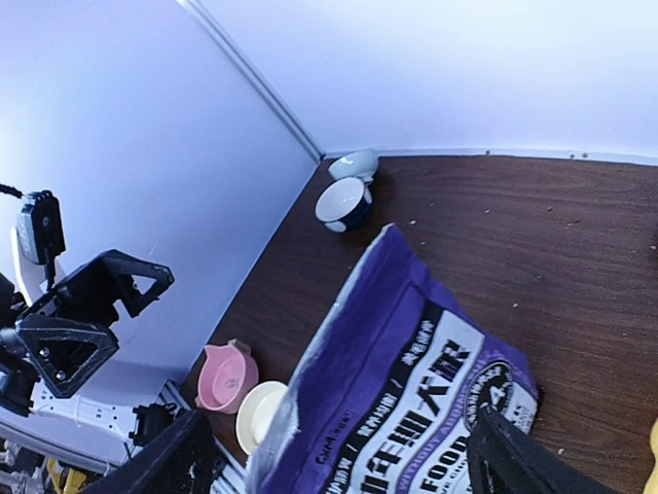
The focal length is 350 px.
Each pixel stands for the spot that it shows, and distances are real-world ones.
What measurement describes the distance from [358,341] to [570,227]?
0.42m

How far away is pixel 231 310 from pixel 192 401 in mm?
230

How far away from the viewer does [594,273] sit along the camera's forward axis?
0.38 meters

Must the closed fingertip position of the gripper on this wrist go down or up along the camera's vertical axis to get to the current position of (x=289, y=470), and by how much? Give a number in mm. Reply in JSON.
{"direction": "down", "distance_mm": 80}

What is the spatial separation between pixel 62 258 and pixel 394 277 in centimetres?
67.5

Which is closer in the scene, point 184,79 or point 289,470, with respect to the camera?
point 289,470

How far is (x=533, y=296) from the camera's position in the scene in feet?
1.39

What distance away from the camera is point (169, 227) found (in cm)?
71.8

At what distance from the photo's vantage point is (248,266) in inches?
34.46

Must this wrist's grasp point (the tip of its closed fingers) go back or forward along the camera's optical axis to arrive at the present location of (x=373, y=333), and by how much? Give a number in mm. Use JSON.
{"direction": "forward", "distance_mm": 122}

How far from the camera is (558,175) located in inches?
19.69

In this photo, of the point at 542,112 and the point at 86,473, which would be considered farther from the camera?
the point at 86,473

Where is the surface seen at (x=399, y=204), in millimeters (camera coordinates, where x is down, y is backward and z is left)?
(-79, -673, -128)

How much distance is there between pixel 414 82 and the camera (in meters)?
0.60

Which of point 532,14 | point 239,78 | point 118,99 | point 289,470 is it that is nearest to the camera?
point 289,470

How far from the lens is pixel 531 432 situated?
1.066 feet

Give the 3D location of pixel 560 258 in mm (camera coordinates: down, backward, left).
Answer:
(20, -425, -323)

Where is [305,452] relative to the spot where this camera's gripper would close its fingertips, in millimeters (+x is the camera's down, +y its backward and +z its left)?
(72, -95, 19)

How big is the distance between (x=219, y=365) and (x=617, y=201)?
2.482ft

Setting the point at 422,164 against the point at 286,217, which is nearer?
the point at 422,164

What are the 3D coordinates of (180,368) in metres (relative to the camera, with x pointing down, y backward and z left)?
(0.306, -0.766, 0.379)

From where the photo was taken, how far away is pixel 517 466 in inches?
2.49

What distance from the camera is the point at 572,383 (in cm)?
32.9

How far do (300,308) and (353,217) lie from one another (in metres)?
0.20

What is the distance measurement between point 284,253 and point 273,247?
5.0cm

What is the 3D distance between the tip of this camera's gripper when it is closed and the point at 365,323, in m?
0.12

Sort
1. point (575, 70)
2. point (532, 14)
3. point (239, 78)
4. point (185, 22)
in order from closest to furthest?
1. point (532, 14)
2. point (575, 70)
3. point (185, 22)
4. point (239, 78)
